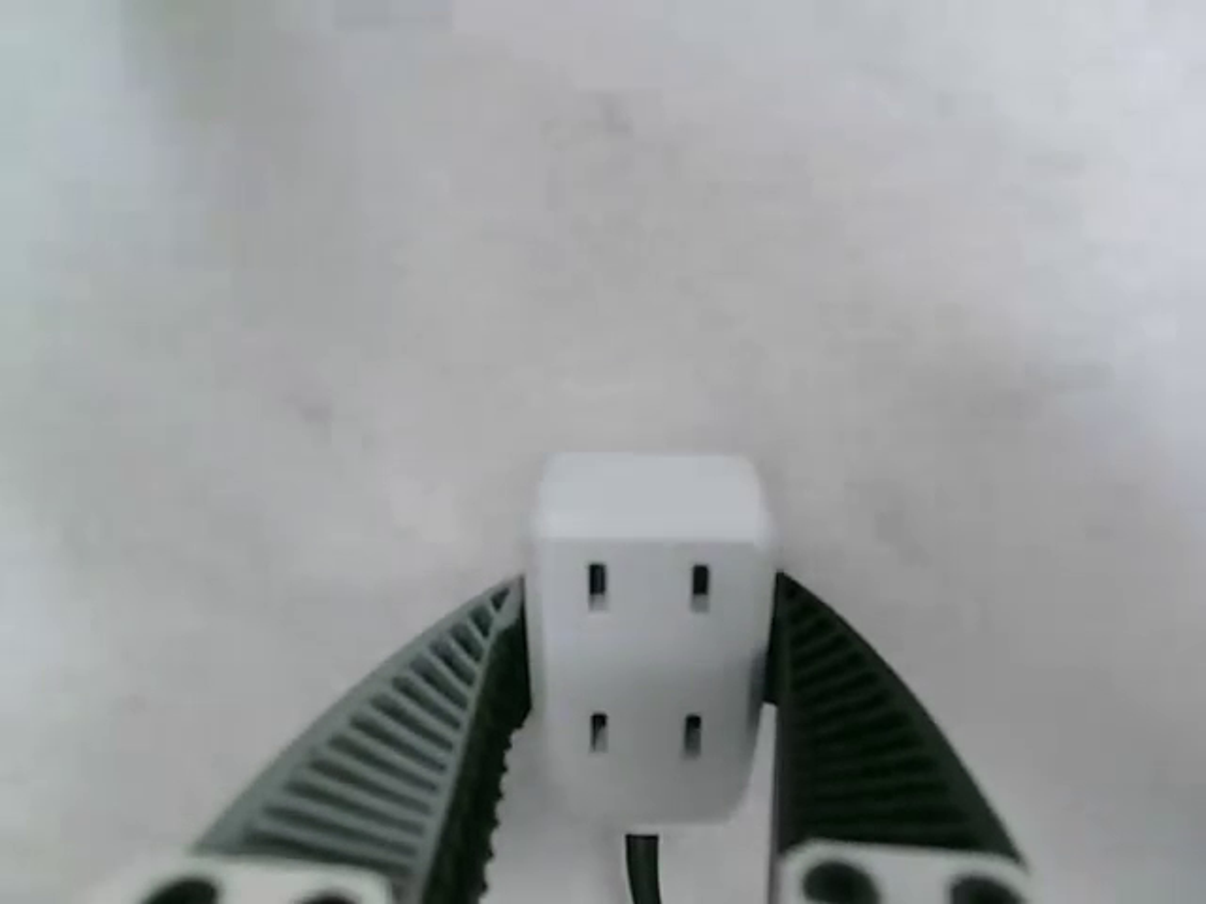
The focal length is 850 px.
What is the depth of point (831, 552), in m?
0.116
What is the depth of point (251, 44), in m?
0.088
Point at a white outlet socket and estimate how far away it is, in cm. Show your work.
Pixel: (652, 537)
Edges: (529, 638), (768, 643)
Size in pixels = √((768 - 529)² + (643 - 638)²) = 239 px
Physical size ≈ 3.0 cm
Depth = focal length · physical size / size in pixels = 850 · 3.0 / 239 = 10.7 cm
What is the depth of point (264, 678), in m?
0.126
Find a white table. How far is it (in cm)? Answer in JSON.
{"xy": [283, 283], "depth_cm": 10.1}
